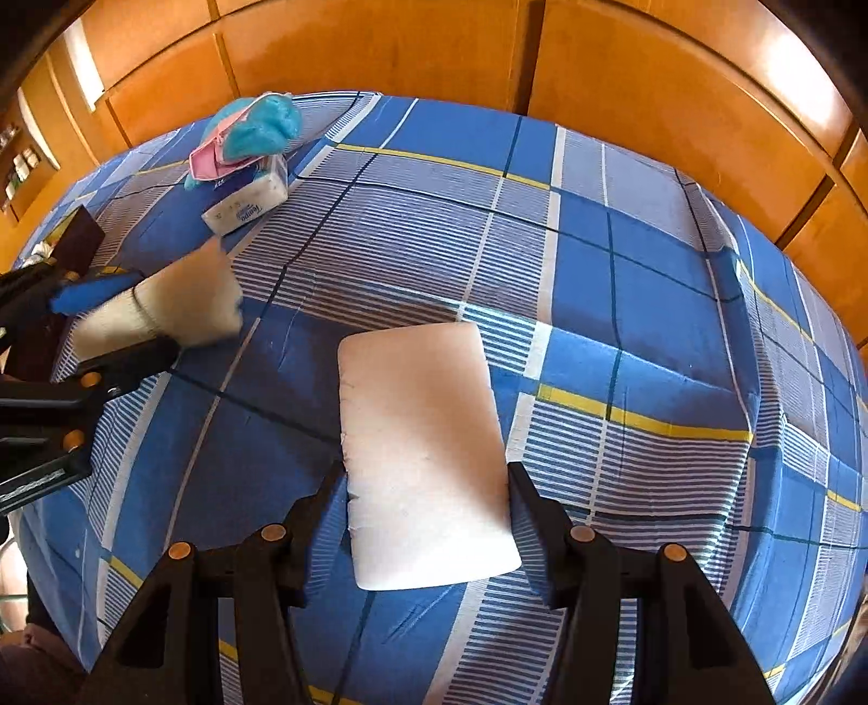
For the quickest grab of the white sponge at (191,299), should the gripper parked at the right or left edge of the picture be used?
Left

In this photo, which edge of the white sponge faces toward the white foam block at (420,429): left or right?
Right

